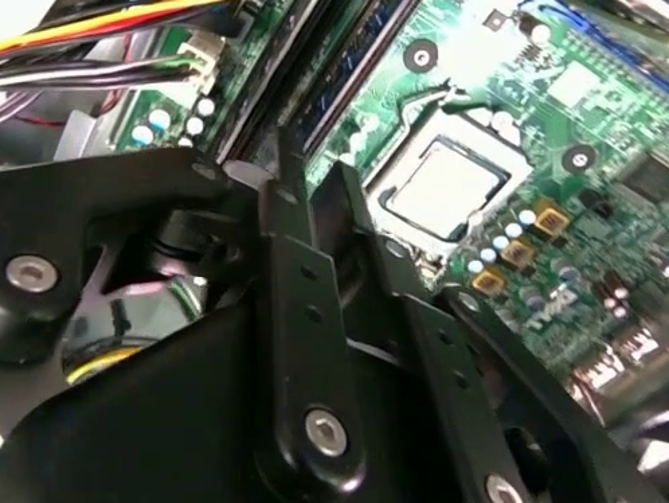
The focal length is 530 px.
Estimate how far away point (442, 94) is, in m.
0.19
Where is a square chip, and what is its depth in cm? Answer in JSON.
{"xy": [649, 178], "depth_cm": 20.2}
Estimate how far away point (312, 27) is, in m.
0.18
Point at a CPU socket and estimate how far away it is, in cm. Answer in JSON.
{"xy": [452, 172], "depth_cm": 20.2}
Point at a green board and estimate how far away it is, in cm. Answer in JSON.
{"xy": [568, 94], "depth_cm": 18.7}
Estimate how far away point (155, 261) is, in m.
0.11
